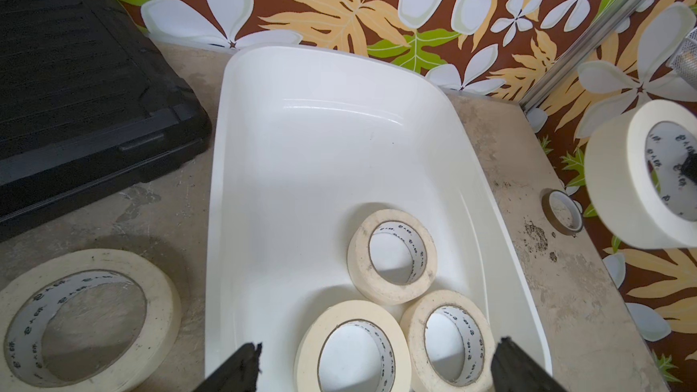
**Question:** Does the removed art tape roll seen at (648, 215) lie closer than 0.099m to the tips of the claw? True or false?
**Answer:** False.

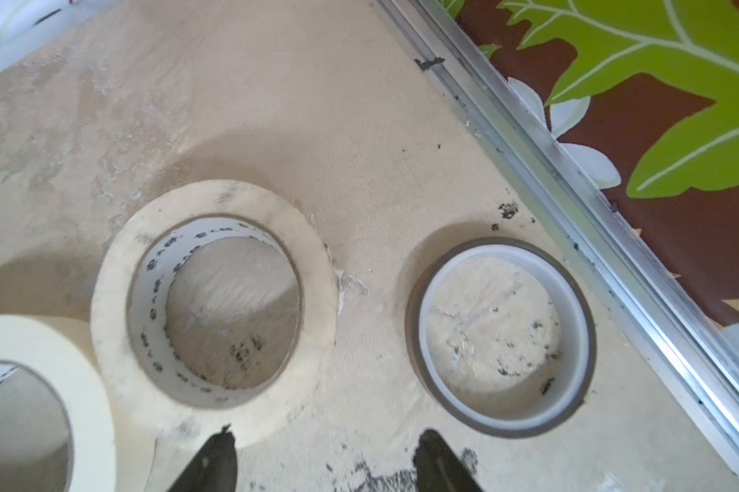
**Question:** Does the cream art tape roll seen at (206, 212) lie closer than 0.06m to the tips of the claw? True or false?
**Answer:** False.

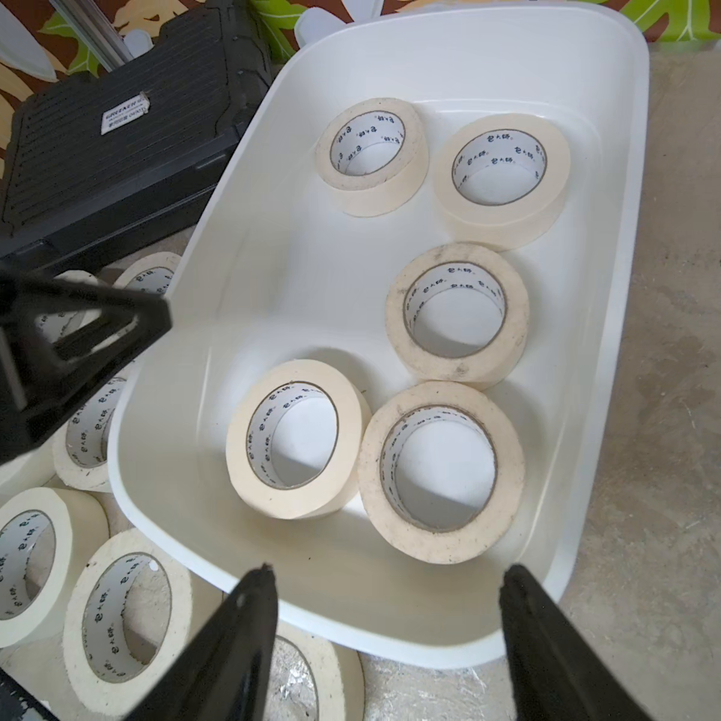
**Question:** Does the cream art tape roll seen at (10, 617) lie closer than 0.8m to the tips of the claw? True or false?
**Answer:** True.

